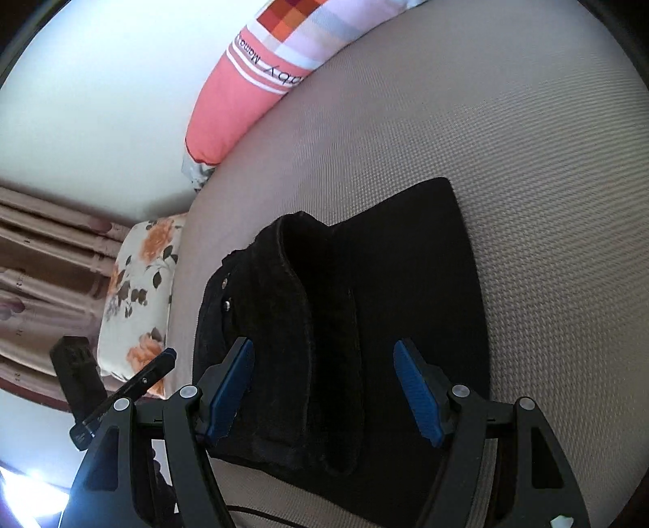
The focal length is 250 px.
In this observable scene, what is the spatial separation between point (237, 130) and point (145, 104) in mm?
300

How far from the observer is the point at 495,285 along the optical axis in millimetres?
102

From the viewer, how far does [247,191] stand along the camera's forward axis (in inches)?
14.04

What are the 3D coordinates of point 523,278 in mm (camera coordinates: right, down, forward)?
(96, 2, 92)

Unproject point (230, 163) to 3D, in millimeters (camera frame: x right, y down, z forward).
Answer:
(-201, -244, 478)

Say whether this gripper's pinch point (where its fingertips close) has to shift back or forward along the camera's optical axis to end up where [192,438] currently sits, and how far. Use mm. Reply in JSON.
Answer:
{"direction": "back", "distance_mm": 78}

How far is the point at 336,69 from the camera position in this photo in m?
0.267

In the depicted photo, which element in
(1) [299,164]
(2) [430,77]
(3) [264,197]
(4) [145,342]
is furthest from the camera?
(4) [145,342]

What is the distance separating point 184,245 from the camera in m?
0.621

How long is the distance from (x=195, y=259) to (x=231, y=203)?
178 millimetres

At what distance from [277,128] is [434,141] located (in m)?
0.287

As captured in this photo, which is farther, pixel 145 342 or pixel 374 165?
pixel 145 342

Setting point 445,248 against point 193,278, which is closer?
point 445,248

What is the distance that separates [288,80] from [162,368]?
0.447 m

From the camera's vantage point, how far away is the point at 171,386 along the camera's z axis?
19.57 inches

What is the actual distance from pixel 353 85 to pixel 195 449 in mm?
330

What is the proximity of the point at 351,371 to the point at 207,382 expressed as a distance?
0.289 feet

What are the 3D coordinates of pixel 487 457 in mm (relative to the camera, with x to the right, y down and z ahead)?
(81, 89, 77)

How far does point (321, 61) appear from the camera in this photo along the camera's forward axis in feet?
0.960

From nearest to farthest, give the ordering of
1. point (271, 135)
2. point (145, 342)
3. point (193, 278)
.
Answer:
point (271, 135) → point (193, 278) → point (145, 342)

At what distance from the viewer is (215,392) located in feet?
0.241

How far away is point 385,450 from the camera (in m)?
0.114

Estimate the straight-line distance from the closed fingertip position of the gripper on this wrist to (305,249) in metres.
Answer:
0.065

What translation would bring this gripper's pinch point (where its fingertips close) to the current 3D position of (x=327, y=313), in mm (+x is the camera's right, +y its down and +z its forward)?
(2, -13, 26)

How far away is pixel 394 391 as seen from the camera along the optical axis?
0.122 m

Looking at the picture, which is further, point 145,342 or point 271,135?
point 145,342

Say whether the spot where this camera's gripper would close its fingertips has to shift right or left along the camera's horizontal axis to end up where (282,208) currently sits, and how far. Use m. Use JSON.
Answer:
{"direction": "left", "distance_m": 0.046}
